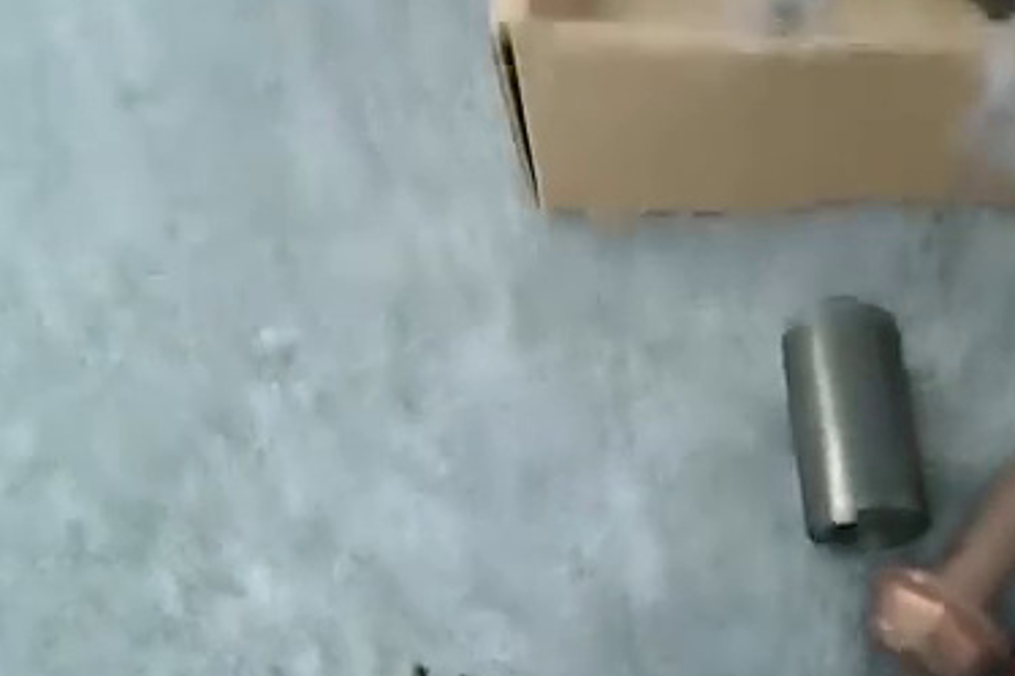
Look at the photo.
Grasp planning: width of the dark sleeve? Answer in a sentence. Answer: That'd be about 1.8 cm.
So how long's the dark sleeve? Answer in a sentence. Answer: It comes to about 3.7 cm.
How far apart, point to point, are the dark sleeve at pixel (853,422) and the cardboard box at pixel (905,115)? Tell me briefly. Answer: About 5.1 cm apart.
